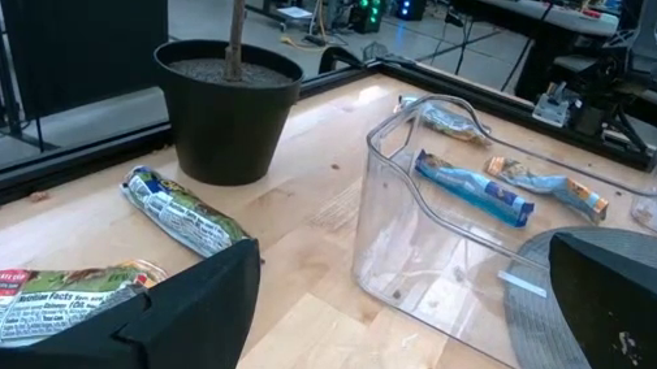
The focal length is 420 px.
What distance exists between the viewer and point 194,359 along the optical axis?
7.6 centimetres

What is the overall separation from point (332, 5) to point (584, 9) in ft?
13.411

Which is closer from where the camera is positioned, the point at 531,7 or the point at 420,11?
the point at 531,7

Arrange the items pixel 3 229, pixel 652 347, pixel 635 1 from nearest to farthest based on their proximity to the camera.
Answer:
1. pixel 652 347
2. pixel 3 229
3. pixel 635 1

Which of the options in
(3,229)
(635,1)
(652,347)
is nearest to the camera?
(652,347)

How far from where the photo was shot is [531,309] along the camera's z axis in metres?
0.315

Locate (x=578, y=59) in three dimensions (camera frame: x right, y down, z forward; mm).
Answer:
(596, -300, 950)

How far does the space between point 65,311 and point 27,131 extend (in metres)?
2.237

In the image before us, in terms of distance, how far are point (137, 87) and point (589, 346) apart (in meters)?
2.766

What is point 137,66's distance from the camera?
247.2 cm

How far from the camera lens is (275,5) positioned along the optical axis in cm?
478.3

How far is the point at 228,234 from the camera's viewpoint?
0.301 metres

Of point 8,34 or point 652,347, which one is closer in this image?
point 652,347

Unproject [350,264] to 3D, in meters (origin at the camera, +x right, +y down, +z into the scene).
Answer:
(0.018, 0.063, 0.334)

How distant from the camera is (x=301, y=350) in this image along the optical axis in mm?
260

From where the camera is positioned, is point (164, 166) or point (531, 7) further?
point (531, 7)

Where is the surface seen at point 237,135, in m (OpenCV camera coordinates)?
(-0.074, -0.040, 0.354)

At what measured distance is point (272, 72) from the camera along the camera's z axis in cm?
40.1

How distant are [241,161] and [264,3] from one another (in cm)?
478.9

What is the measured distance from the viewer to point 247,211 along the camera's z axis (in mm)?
367

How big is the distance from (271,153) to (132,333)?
1.123 ft

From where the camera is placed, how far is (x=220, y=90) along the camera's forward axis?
1.055 ft

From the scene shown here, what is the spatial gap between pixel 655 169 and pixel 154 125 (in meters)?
0.593
